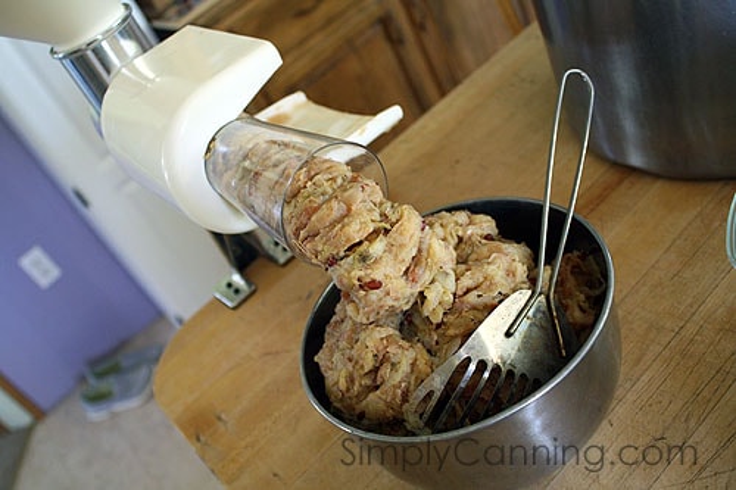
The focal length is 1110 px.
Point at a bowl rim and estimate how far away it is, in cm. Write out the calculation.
Pixel: (505, 411)
Opposite edges: (331, 423), (611, 267)
Apparent span = √((611 − 331)² + (423 − 267)²) = 321 px
True span ≈ 20.0 cm
Distance from the camera = focal length × true span ÷ apparent span = 1110 × 20.0 ÷ 321 = 69.2 cm
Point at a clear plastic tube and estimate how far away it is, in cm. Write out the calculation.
Pixel: (274, 169)
Opposite edges: (206, 171), (383, 168)
Apparent span = √((383 − 206)² + (171 − 168)²) = 177 px
True span ≈ 13.2 cm
Distance from the camera = focal length × true span ÷ apparent span = 1110 × 13.2 ÷ 177 = 82.8 cm
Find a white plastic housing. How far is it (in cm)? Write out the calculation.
Pixel: (184, 115)
Opposite edges: (164, 196), (208, 30)
Apparent span = √((208 − 164)² + (196 − 30)²) = 172 px
True span ≈ 14.1 cm
Distance from the camera = focal length × true span ÷ apparent span = 1110 × 14.1 ÷ 172 = 91.0 cm
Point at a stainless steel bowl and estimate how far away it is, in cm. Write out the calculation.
Pixel: (514, 427)
Opposite edges: (337, 462), (611, 303)
Apparent span = √((611 − 337)² + (462 − 303)²) = 317 px
True span ≈ 20.0 cm
Distance from the camera = focal length × true span ÷ apparent span = 1110 × 20.0 ÷ 317 = 70.0 cm
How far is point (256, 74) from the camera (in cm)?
91.8
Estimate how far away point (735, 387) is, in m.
0.749
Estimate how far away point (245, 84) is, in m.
0.909
